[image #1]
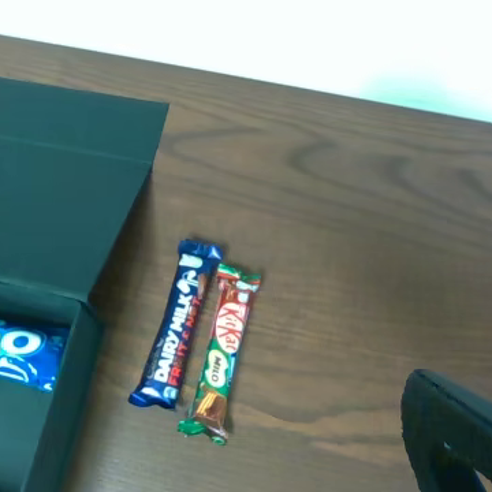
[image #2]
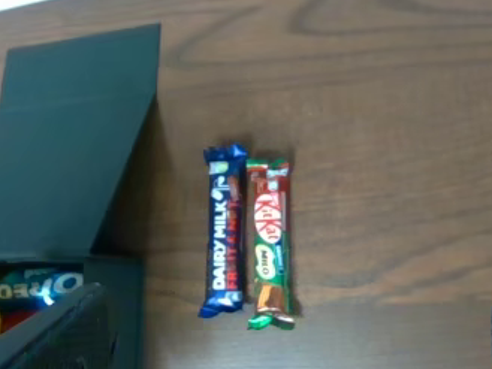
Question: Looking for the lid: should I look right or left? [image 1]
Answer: left

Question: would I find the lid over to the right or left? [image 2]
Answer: left

